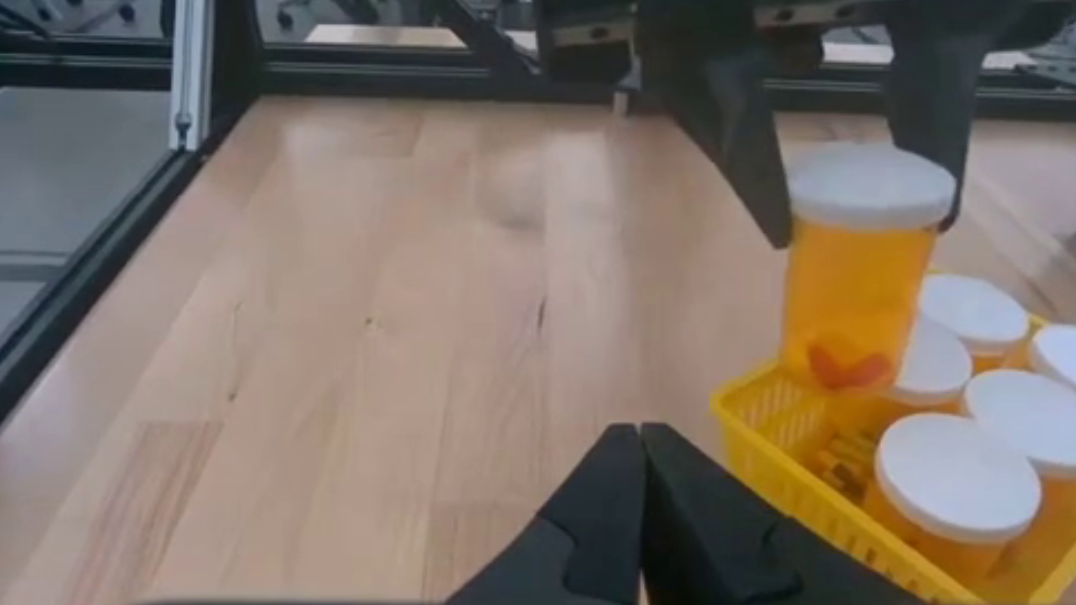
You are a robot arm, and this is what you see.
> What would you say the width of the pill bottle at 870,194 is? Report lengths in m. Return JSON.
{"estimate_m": 0.039}
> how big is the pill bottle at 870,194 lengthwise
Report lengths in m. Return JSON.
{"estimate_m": 0.079}
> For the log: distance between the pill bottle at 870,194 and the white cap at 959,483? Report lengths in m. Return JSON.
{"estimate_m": 0.091}
